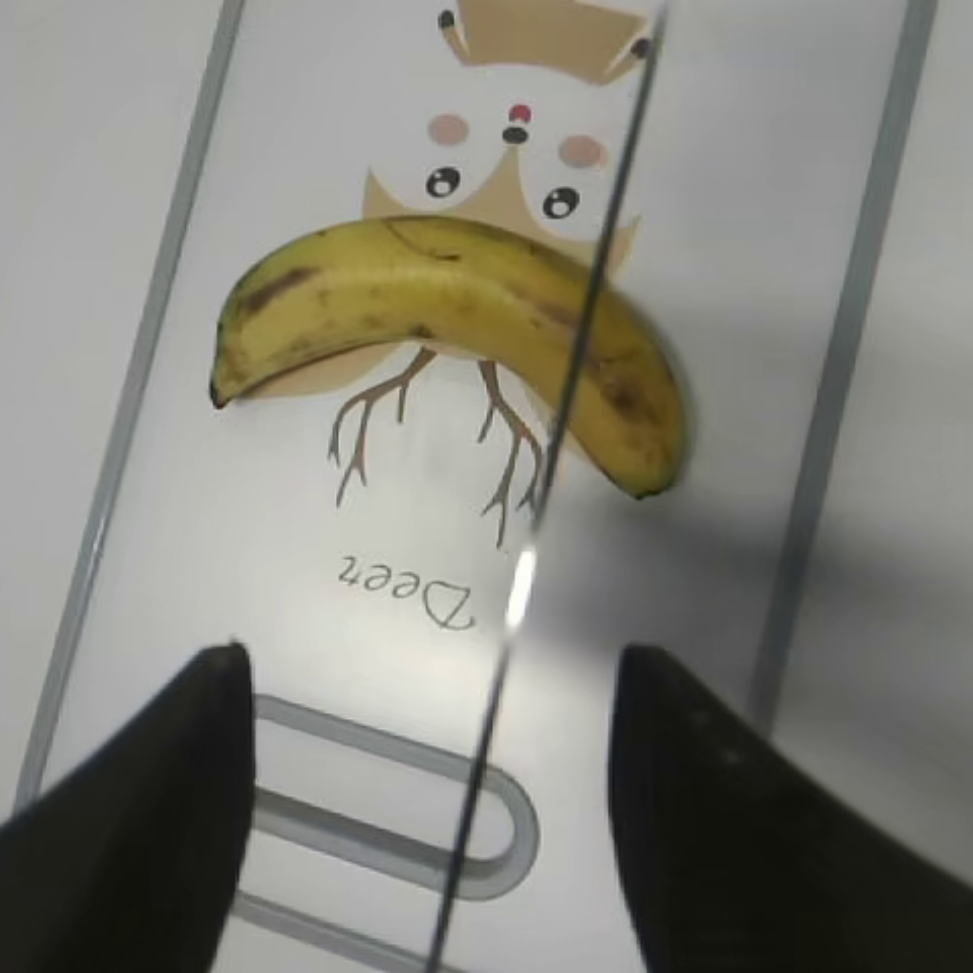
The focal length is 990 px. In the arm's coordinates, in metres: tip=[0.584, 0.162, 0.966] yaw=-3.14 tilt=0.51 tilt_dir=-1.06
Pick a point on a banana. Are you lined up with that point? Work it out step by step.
Banana: at (467, 284)
Spot straight below the gripper: (578, 617)
Gap right in the image ≈ -0.027 m
Gap up in the image ≈ 0.092 m
Image right, in the arm's axes = (cos(yaw), sin(yaw)) = (cos(-3.14), sin(-3.14)) = (-1.000, -0.002)
Image up, in the arm's axes = (-sin(yaw), cos(yaw)) = (0.002, -1.000)
Move = gap right * image right + gap up * image up = -0.027 * (-1.000, -0.002) + 0.092 * (0.002, -1.000) = (0.027, -0.092) m
Target = tip + move = (0.584, 0.162) + (0.027, -0.092) = (0.611, 0.070) m
Length of the move = sqrt(0.027^2 + (-0.092)^2) = 0.096 m
Lined up (within 0.02 m)? 0.096 >= 0.02, so no
